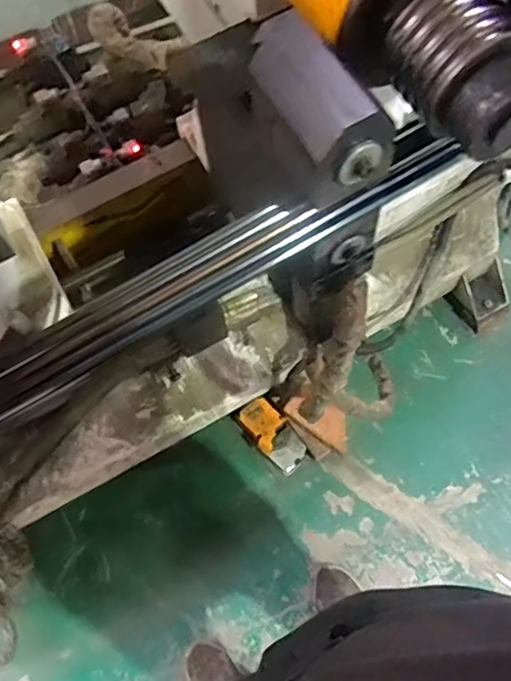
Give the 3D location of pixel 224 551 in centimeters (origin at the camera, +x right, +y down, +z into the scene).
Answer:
(-7.5, 50.3, 146.2)

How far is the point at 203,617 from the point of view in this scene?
55.45 inches

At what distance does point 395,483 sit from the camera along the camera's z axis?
152.5 cm

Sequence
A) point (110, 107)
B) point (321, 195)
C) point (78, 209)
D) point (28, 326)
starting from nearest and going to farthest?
1. point (321, 195)
2. point (28, 326)
3. point (78, 209)
4. point (110, 107)

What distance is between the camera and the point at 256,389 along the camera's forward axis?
4.791 ft

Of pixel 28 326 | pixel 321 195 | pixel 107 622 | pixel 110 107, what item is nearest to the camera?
pixel 321 195

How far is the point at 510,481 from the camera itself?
1.487 m

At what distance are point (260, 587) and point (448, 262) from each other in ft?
2.877

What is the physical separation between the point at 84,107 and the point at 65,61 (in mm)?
119

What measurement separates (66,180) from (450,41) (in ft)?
3.336

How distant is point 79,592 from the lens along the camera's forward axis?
1405mm

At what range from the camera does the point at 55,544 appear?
143.6 centimetres

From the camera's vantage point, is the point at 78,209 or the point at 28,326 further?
the point at 78,209

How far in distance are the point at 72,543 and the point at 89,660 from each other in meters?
0.257

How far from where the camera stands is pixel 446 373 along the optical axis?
1.587 m

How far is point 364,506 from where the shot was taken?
4.839 feet

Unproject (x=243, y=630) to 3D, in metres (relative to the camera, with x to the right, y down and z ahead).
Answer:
(-0.027, 0.652, 1.372)

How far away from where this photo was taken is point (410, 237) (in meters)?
1.382

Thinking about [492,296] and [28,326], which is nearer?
[28,326]

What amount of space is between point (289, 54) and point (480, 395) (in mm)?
1327

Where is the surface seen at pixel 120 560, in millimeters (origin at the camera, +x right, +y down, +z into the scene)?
(-320, 522, 1445)

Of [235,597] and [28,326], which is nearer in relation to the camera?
[28,326]

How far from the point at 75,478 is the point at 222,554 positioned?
0.395m
